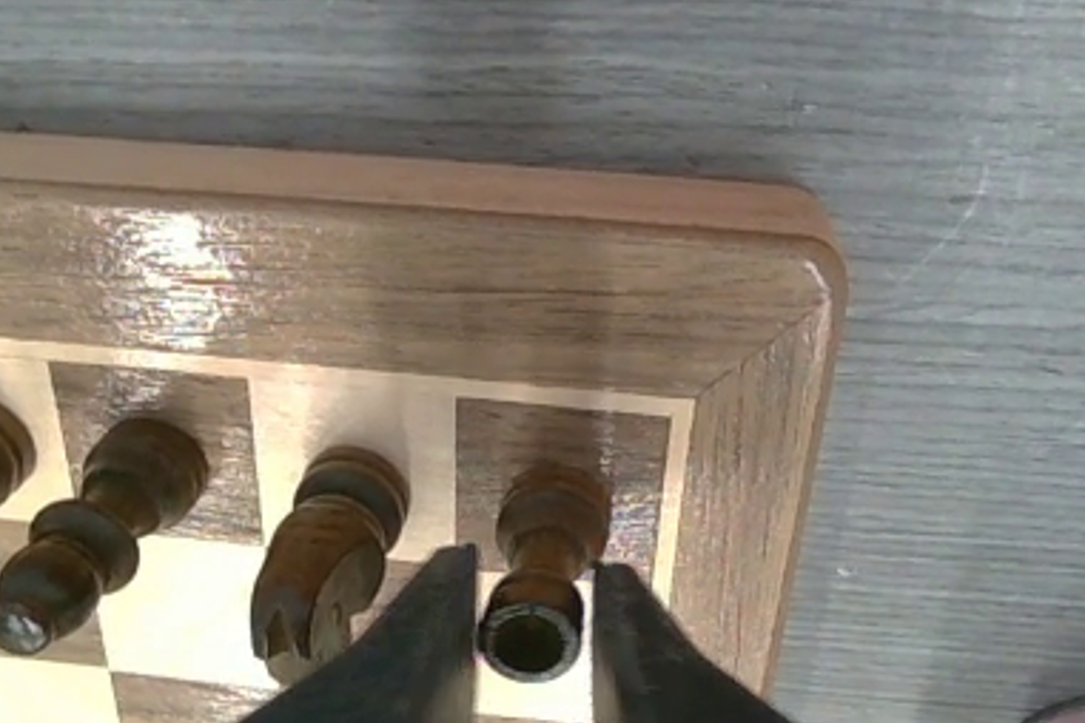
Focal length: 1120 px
Q1. In the wrist camera image, does the dark pawn at column 143, row 471 need to be moved right or left to be at the board square at column 505, row 436?
A1. right

Q2. Is the dark pawn at column 143, row 471 slimmer than 0.03 meters?
A2. Yep

